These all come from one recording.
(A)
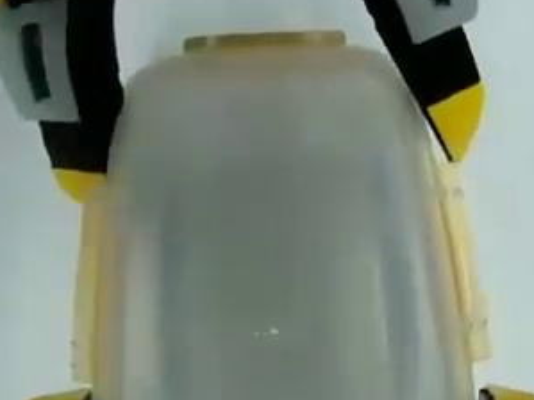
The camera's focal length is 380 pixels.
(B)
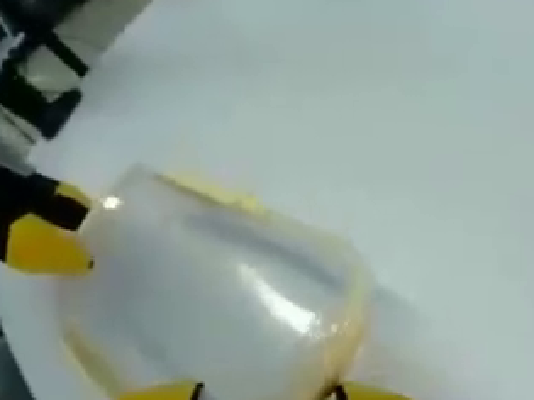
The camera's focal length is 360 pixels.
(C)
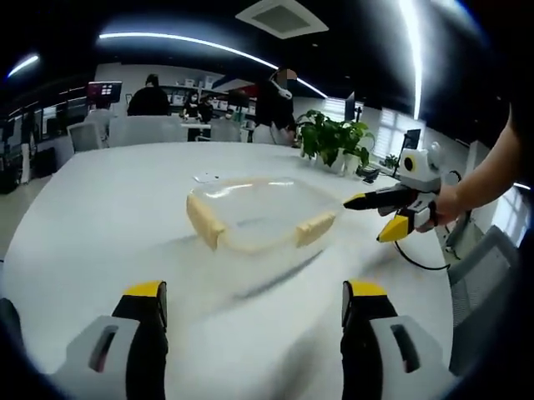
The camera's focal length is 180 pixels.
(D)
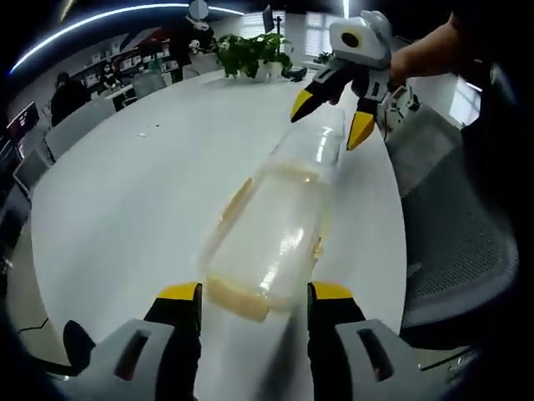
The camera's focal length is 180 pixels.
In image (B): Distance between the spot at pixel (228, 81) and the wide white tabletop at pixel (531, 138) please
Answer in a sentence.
The real-world distance between the spot at pixel (228, 81) and the wide white tabletop at pixel (531, 138) is approximately 27.9 centimeters.
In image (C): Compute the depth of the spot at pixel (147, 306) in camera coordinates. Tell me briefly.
The depth of the spot at pixel (147, 306) is 6.4 centimeters.
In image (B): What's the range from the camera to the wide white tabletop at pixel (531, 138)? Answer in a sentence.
From where the picture was taken, the wide white tabletop at pixel (531, 138) is about 18.4 centimeters away.
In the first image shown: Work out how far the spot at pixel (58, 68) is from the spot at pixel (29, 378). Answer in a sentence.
Measured point to point, the spot at pixel (58, 68) and the spot at pixel (29, 378) are 15.7 centimeters apart.
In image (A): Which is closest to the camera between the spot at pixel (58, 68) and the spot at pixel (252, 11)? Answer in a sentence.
In the comparison between the spot at pixel (58, 68) and the spot at pixel (252, 11), the closer to the camera is the spot at pixel (58, 68).
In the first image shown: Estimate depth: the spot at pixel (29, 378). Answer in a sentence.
Measured from the camera, the spot at pixel (29, 378) is 15.2 centimeters away.
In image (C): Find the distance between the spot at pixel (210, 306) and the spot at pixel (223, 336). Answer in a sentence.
Taking depth into account, the spot at pixel (210, 306) and the spot at pixel (223, 336) are 3.1 centimeters apart.
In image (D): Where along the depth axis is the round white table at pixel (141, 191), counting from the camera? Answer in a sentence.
The z-distance from the camera to the round white table at pixel (141, 191) is 23.3 centimeters.
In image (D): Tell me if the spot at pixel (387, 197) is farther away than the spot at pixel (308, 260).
yes
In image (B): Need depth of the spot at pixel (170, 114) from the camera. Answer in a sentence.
The distance between the lens and the spot at pixel (170, 114) is 36.9 centimeters.
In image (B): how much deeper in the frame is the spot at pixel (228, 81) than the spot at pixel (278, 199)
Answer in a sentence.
The spot at pixel (228, 81) is farther from the camera than the spot at pixel (278, 199) by 10.1 centimeters.
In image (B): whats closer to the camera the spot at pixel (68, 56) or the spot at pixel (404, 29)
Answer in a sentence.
Weighing the spot at pixel (68, 56) against the spot at pixel (404, 29) for camera distance, the nearer is the spot at pixel (404, 29).
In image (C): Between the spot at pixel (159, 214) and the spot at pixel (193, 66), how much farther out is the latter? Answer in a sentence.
The camera's distance to the spot at pixel (193, 66) is greater than its distance to the spot at pixel (159, 214) by 380.1 centimeters.
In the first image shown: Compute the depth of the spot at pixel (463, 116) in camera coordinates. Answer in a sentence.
The spot at pixel (463, 116) appears at a camera distance of 10.6 centimeters.
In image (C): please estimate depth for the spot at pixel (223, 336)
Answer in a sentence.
The z-distance from the camera to the spot at pixel (223, 336) is 10.5 centimeters.
